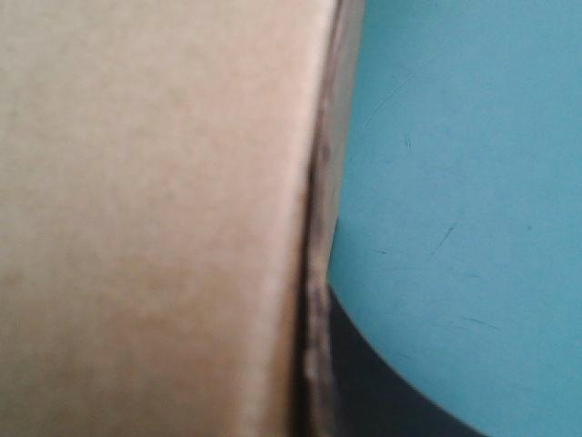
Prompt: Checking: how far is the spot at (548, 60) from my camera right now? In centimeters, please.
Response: about 25.5 centimeters

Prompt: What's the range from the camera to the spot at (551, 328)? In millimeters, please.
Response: about 213 millimeters

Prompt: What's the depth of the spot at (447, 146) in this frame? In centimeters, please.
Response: about 24.9 centimeters

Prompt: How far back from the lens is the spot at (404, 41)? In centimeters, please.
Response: about 27.4 centimeters

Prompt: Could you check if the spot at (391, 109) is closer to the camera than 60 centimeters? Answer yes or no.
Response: yes

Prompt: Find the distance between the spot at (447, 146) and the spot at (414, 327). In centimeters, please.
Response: about 9.9 centimeters

